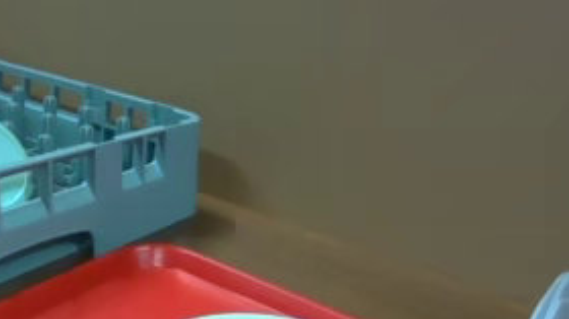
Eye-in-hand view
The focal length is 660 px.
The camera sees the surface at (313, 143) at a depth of 0.676 meters.
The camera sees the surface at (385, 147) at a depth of 0.645 meters.
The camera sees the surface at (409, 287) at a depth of 0.602 meters.
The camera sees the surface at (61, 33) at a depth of 0.801 meters.
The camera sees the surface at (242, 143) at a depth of 0.712 meters.
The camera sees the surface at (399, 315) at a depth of 0.547 meters.
